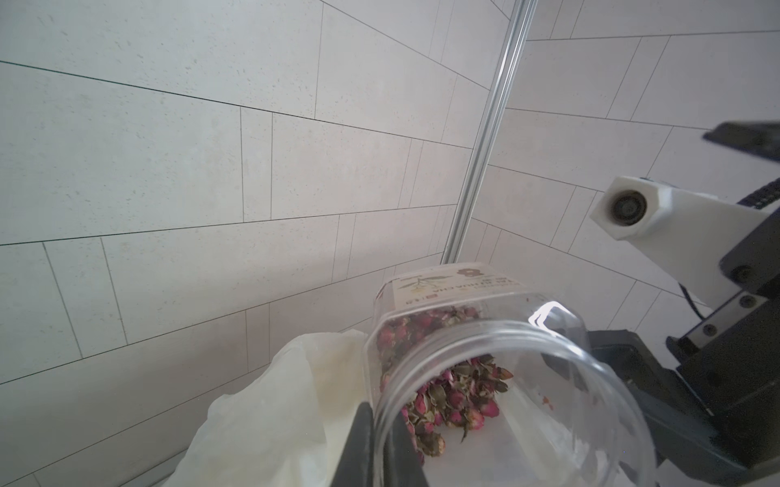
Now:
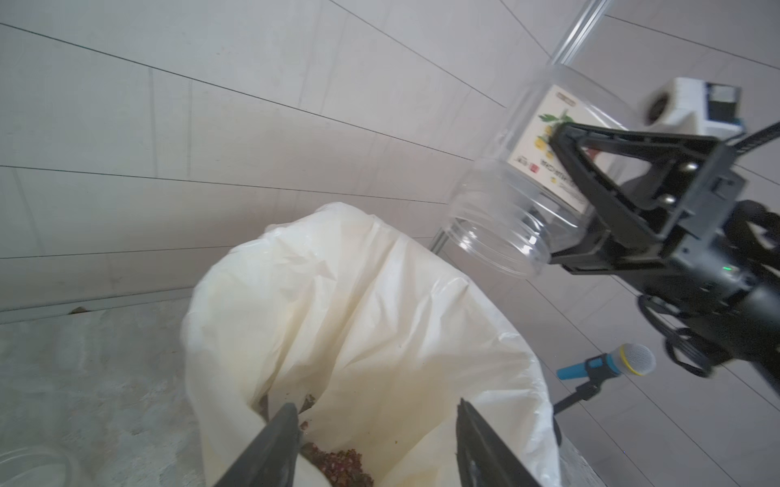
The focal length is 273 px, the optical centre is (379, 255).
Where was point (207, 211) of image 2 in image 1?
[159, 368]
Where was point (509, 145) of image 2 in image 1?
moved
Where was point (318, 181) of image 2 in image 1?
[287, 285]
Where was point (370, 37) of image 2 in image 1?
[304, 127]
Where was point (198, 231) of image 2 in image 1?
[155, 395]
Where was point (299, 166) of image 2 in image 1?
[260, 278]
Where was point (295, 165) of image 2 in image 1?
[256, 279]
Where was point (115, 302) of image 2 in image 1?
out of view
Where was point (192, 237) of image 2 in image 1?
[148, 404]
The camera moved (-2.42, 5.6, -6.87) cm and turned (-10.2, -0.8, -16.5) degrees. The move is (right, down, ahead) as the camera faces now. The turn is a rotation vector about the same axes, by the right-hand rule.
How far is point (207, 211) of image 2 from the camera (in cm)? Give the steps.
In image 1: (159, 368)
Lens distortion: small
Without the rotation = (159, 368) rotated by (10.2, 0.8, 16.5) degrees = (158, 252)
Parallax in x = 158 - 207 = -49 px
Pixels from centre = 158 - 379 = -221 px
Depth = (focal length * move right - pixels from centre * move ahead) / parallax = (273 * (-2.42) - (-221) * (-6.87)) / (-49) = (-660.66 - 1518.27) / (-49) = -2178.93 / (-49) = 44.5 cm
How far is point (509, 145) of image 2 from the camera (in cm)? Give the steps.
In image 1: it moved, so can't triangulate
Estimated depth ~ 20.5 cm
